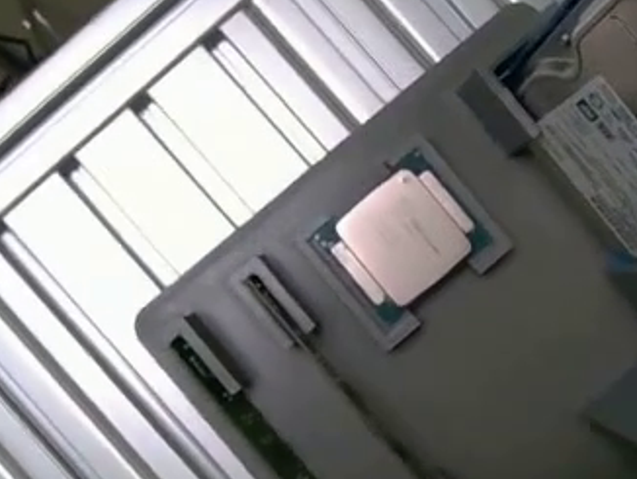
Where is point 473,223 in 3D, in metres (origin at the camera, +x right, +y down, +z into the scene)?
(0.060, -0.006, 0.296)

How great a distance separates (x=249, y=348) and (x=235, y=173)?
7.2 centimetres

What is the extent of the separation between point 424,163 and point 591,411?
0.383 feet

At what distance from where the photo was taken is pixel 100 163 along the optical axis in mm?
321

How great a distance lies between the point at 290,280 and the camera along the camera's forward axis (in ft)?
1.005

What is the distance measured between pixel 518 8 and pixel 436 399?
0.529ft

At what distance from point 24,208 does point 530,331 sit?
213 millimetres

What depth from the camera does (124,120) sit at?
12.66 inches

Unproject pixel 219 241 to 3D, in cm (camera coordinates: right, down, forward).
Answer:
(-4.0, 0.1, 31.7)

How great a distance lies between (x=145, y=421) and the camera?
12.37 inches

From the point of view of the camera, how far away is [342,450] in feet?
0.995

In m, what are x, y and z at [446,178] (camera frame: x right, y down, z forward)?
(0.050, -0.023, 0.299)

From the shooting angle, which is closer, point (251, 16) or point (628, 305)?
point (628, 305)

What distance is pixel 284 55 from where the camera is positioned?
323 mm

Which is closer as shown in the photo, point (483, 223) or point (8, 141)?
point (483, 223)

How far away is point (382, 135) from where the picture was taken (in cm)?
31.2

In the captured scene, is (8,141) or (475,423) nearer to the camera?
(475,423)

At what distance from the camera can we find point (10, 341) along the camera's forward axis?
318 millimetres

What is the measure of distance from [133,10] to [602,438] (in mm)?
258

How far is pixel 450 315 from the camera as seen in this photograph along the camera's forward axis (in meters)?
0.306

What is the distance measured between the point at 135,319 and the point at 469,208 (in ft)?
0.461
